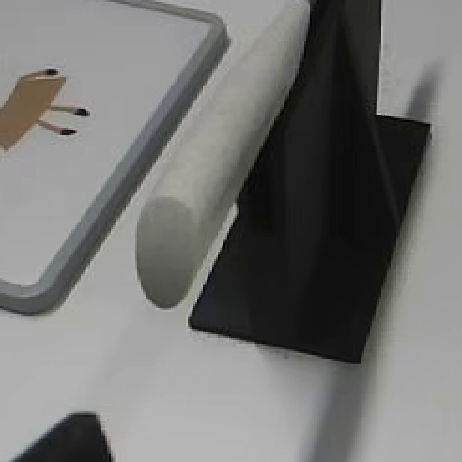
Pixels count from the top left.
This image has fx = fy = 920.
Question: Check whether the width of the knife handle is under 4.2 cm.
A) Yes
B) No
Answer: A)

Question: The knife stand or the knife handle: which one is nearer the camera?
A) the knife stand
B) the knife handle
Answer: B)

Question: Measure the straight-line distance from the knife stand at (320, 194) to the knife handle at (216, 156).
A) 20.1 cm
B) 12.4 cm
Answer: B)

